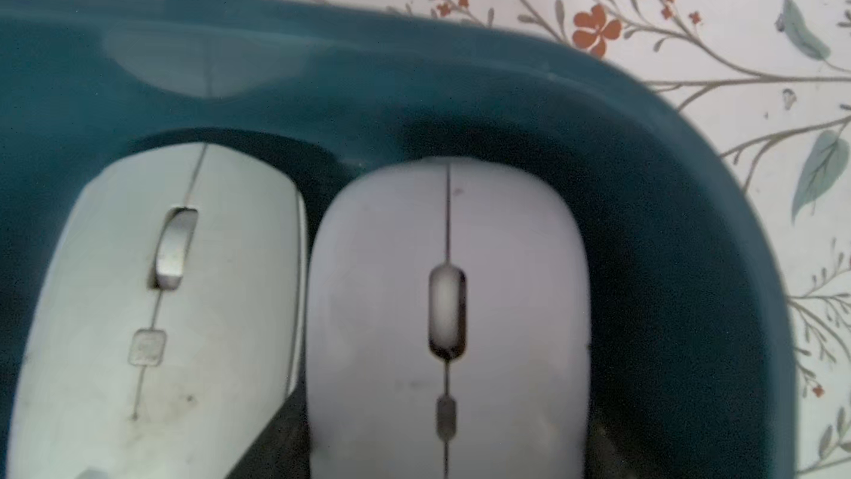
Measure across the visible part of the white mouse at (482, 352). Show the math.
Real span ≈ 5.5 cm
Opposite edges: (305, 352), (588, 352)
Span in pixels = 588 − 305 = 283 px
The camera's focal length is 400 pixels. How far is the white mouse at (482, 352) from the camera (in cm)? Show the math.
Distance = focal length × real span ÷ span in pixels = 400 × 5.5 ÷ 283 = 7.8 cm
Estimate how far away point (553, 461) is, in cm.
7.5
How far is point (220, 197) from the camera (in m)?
0.097
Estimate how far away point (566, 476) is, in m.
0.076
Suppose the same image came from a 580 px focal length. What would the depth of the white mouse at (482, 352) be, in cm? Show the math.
Distance = focal length × real span ÷ span in pixels = 580 × 5.5 ÷ 283 = 11.3 cm
